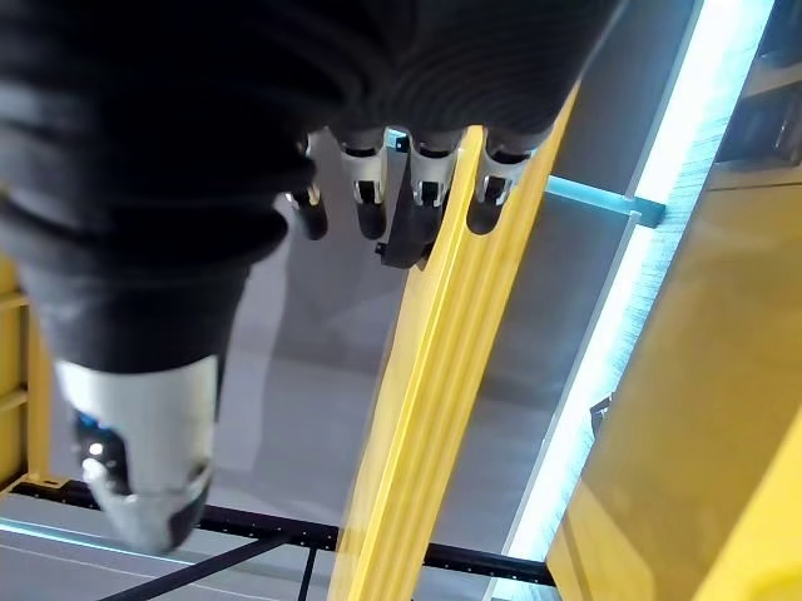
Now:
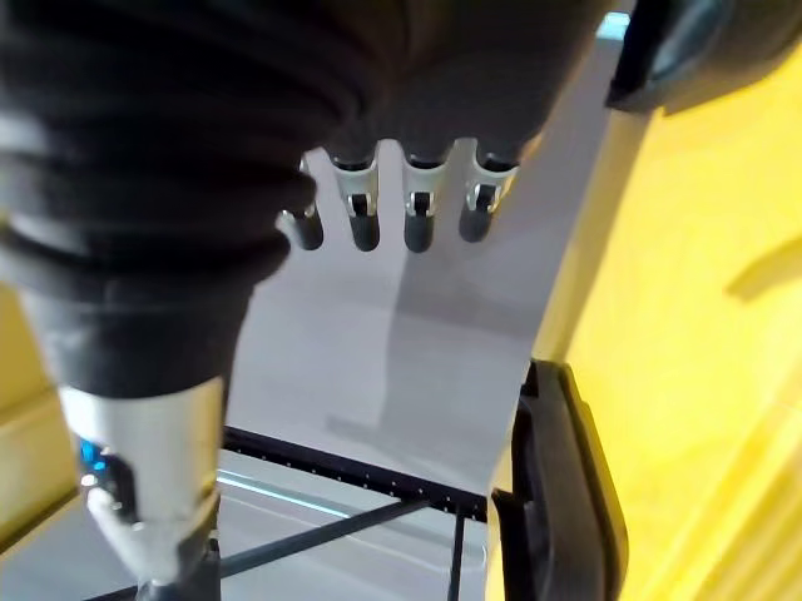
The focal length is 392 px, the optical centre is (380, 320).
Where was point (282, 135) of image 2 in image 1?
on the gripper
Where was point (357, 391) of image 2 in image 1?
[254, 448]
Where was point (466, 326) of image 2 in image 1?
[349, 382]
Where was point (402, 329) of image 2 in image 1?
[295, 389]
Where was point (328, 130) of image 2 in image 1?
on the gripper
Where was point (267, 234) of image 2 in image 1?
on the gripper
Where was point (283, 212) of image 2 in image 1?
on the gripper
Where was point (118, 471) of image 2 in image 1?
on the gripper
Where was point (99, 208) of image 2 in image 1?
on the gripper
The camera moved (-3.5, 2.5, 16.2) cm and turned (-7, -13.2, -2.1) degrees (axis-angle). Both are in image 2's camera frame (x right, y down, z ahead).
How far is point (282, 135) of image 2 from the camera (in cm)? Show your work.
In image 1: it moves with the camera, so can't triangulate
Depth by eye ≈ 6.5 cm
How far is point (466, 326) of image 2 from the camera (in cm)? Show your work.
In image 1: (349, 382)
Lens distortion: small
With the camera's turn undone = (349, 382) rotated by (7, 13.2, 2.1) degrees = (438, 334)
Disparity in x = 438 - 466 = -28 px
Pixels from centre = 438 - 380 = 58 px
Depth = (focal length · move right - pixels from centre · move ahead) / disparity = (392 · (-3.5) - 58 · 16.2) / (-28) = (-1372 - 939.6) / (-28) = -2311.6 / (-28) = 82.6 cm
